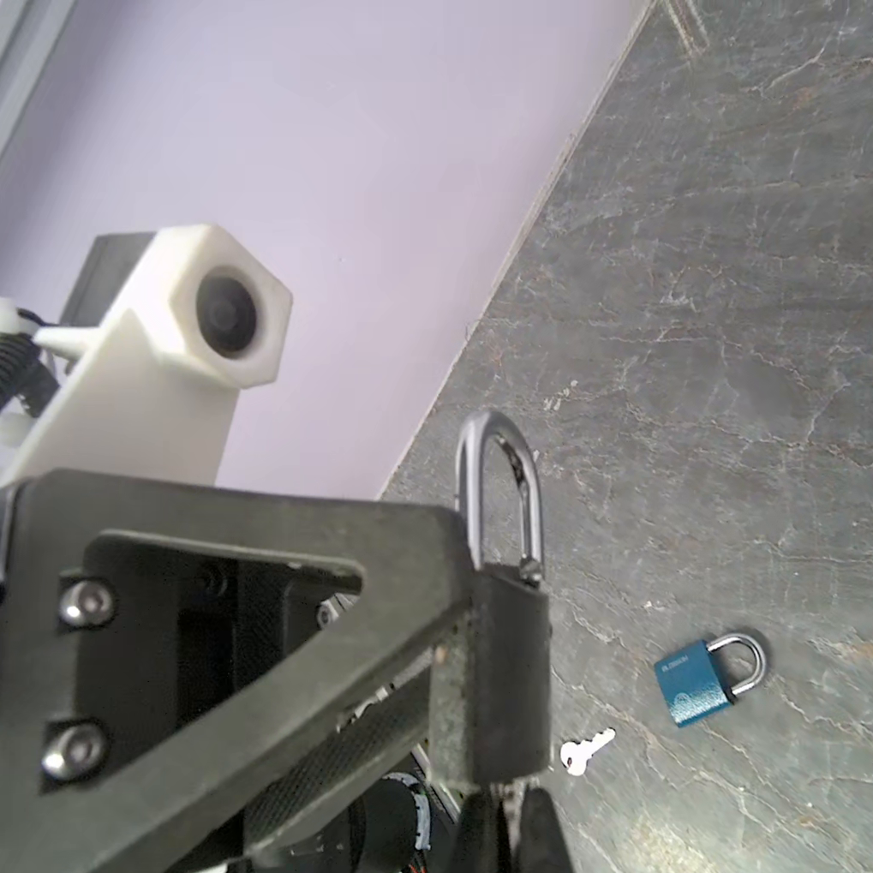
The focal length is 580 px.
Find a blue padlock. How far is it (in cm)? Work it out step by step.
Pixel: (694, 687)
Endpoints: (664, 696), (763, 649)
Size in pixels = √((763 − 664)² + (696 − 649)²) = 110 px
True size ≈ 6.2 cm
Depth = focal length × true size ÷ size in pixels = 580 × 6.2 ÷ 110 = 32.7 cm
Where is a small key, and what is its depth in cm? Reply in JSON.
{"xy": [574, 751], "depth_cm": 38.7}
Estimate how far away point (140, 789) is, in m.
0.082
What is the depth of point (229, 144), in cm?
46.5
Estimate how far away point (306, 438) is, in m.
0.588
